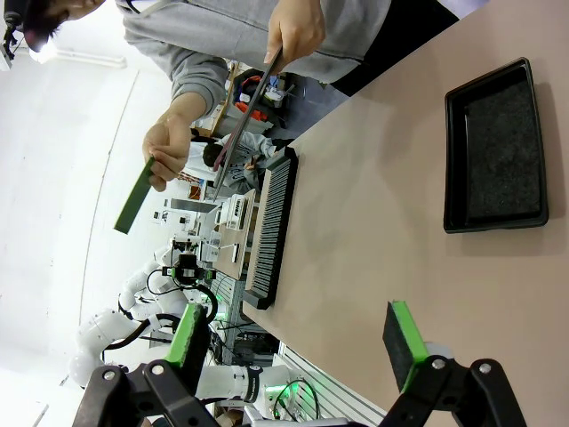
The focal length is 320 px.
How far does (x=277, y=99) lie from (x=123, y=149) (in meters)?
3.04

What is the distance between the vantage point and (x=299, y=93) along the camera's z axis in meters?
4.05

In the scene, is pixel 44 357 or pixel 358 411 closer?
pixel 358 411

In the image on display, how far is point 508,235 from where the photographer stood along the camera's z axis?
0.930 ft

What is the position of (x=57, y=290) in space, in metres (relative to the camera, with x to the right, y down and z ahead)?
(-3.818, 1.165, 4.274)

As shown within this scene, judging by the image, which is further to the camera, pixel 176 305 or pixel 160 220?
pixel 160 220

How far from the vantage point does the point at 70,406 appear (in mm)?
3034

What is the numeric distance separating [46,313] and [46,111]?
137.87 inches

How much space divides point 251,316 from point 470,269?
85.2cm

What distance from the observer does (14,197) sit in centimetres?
396.4

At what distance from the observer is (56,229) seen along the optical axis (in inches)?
171.12

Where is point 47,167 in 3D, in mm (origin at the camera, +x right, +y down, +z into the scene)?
(-4052, -896, 4300)

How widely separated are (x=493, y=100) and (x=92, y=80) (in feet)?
20.76

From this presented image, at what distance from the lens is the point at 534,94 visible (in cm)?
24.0

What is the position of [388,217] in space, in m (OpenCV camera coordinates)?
(0.164, -0.005, 0.497)

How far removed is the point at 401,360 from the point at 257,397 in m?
0.98

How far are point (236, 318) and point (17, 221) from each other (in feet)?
15.22

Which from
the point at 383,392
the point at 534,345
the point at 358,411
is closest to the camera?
the point at 534,345

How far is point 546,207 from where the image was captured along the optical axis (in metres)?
0.22

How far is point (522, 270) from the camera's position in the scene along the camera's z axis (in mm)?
257

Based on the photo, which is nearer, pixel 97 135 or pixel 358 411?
pixel 358 411

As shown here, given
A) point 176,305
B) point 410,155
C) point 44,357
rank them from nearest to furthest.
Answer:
point 410,155
point 176,305
point 44,357

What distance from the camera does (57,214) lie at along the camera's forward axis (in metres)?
4.37
